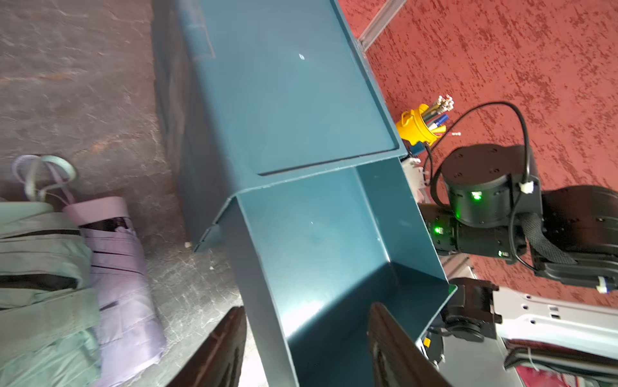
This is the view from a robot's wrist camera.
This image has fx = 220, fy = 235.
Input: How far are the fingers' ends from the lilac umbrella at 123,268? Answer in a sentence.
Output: The gap between the jaw tips and the lilac umbrella at 123,268 is about 234 mm.
